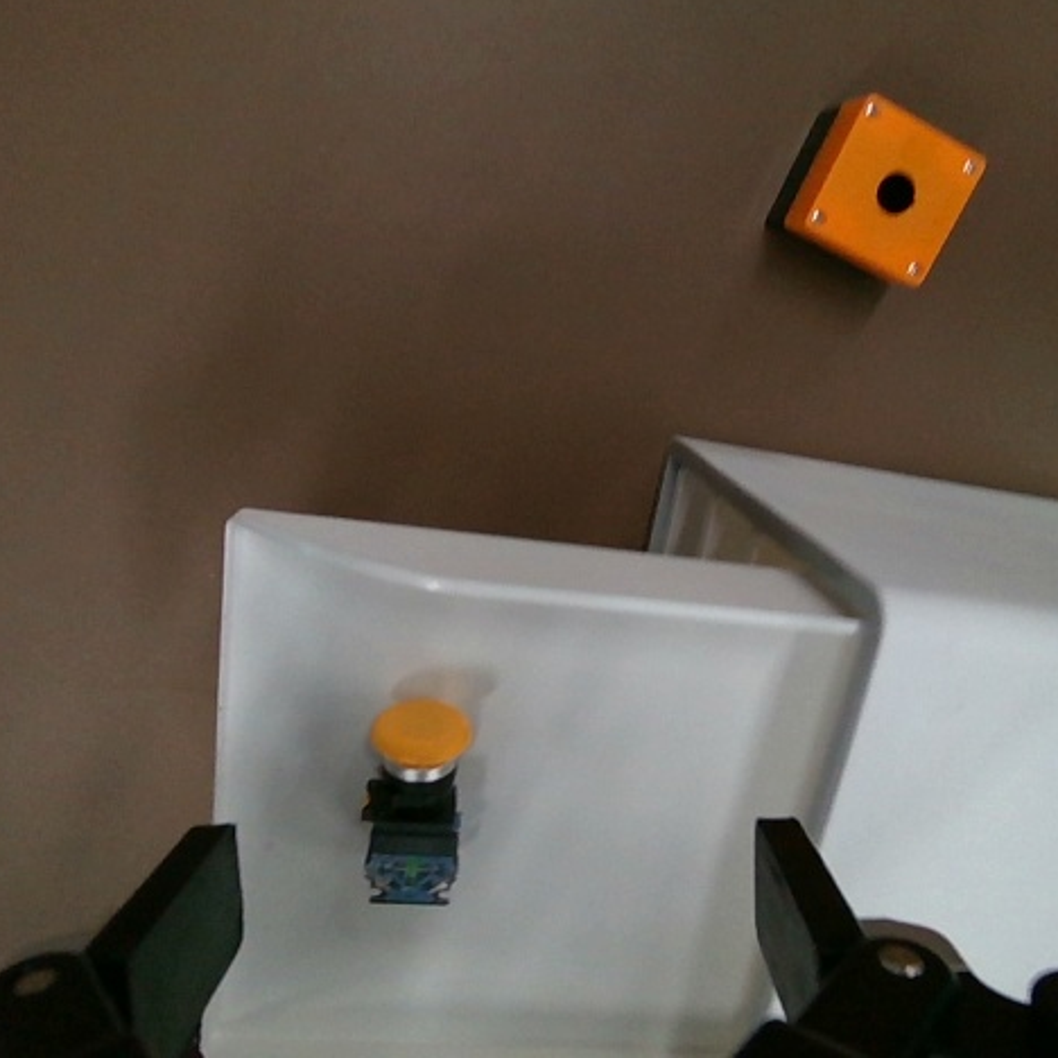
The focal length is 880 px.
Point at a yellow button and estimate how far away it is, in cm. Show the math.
Pixel: (423, 731)
Endpoints: (371, 734), (473, 734)
Size in pixels = 473 - 371 = 102 px
Actual size: about 3.7 cm
Distance = focal length * actual size / size in pixels = 880 * 3.7 / 102 = 31.9 cm
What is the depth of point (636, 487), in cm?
57.1
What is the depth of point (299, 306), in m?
0.509
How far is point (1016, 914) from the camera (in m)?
0.341
